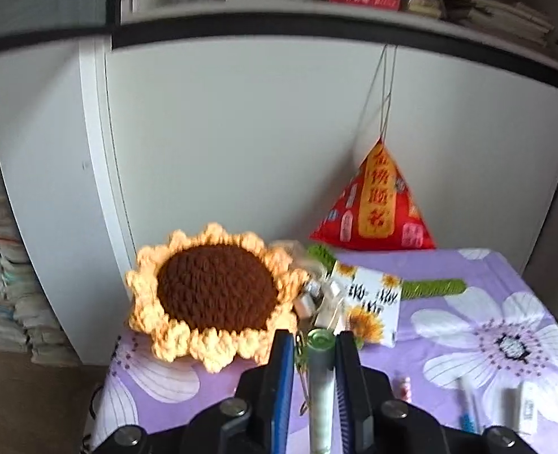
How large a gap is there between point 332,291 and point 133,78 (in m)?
0.49

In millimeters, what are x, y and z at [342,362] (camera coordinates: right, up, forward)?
(18, -39, 94)

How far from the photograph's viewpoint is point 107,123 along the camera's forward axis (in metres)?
0.57

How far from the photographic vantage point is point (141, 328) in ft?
1.06

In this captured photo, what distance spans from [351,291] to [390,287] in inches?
2.00

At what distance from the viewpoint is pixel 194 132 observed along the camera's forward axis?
1.976ft

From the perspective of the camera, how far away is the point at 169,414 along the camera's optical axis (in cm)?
28.7

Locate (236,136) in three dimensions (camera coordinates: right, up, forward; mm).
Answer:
(-79, 163, 613)

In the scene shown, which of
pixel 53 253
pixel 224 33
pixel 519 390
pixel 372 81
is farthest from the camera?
pixel 53 253

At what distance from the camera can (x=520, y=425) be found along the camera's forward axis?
0.776 feet

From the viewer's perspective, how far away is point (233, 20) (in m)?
0.52

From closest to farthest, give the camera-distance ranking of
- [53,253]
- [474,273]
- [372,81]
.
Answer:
[474,273], [372,81], [53,253]

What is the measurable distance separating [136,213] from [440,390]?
0.62 metres

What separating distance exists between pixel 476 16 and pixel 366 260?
654 mm

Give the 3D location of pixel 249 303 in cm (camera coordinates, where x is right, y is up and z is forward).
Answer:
(-3.1, -7.6, 34.3)

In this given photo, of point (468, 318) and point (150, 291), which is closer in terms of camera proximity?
point (150, 291)

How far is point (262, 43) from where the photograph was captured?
53.1cm

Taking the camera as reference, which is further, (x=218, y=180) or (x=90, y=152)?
(x=218, y=180)

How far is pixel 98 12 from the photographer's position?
457 millimetres

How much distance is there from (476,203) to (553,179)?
267mm

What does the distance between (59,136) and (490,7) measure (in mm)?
951

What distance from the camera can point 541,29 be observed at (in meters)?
0.59
